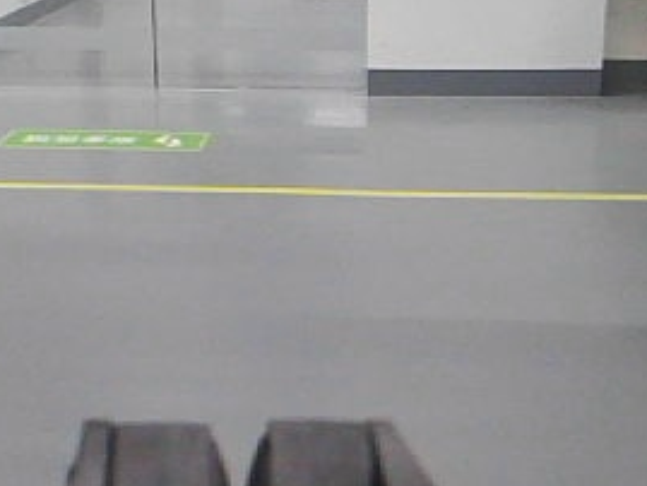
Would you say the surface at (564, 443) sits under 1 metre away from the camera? No
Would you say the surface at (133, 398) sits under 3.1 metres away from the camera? Yes
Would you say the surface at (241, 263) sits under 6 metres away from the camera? Yes
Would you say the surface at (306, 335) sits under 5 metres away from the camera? Yes
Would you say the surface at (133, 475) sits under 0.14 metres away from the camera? Yes
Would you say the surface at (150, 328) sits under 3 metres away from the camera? Yes
